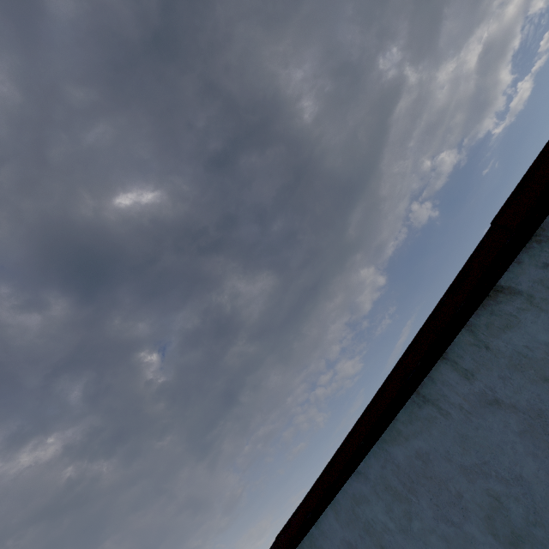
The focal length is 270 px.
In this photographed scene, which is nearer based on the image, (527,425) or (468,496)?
(527,425)

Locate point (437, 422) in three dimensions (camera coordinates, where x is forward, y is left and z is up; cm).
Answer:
(260, -154, -140)

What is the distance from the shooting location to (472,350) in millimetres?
2402

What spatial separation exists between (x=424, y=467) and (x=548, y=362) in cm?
149

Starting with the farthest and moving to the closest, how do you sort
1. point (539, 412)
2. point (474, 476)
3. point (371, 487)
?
1. point (371, 487)
2. point (474, 476)
3. point (539, 412)

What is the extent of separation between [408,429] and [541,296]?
1704 mm

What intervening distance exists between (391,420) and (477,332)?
4.10 feet

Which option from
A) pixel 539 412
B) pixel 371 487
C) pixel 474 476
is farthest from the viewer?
pixel 371 487

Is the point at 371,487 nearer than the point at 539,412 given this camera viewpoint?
No

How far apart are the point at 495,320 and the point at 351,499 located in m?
2.65

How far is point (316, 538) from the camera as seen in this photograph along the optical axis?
3.62 metres

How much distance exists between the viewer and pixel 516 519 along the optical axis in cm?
217

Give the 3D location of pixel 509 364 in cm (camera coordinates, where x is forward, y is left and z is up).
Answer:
(222, -190, -73)

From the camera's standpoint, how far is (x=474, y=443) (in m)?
2.38

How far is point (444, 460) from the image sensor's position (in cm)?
254

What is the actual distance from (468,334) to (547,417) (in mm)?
729

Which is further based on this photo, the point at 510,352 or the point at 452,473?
the point at 452,473

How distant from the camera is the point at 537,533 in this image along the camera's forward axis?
209cm

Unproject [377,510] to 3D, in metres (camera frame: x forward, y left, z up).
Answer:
(3.01, -1.13, -2.59)

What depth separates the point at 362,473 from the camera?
315cm

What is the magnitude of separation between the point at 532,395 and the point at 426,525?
1.67 metres

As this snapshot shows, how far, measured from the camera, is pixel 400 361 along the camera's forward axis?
9.09 ft

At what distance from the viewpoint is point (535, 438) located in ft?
6.89
